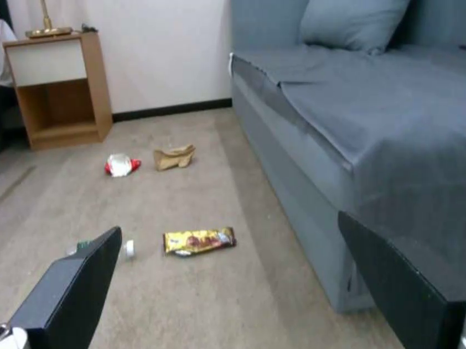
To pick up the yellow-brown snack wrapper located at column 186, row 244, how wide is it across?
A: 0.061 metres
B: 0.108 metres
A: 0.061 metres
real length of the yellow-brown snack wrapper located at column 186, row 244?
A: 0.070 metres
B: 0.200 metres
C: 0.141 metres
D: 0.100 metres
B: 0.200 metres
What's the depth to the yellow-brown snack wrapper located at column 186, row 244?
A: 0.766 metres
B: 0.538 metres
A: 0.766 metres
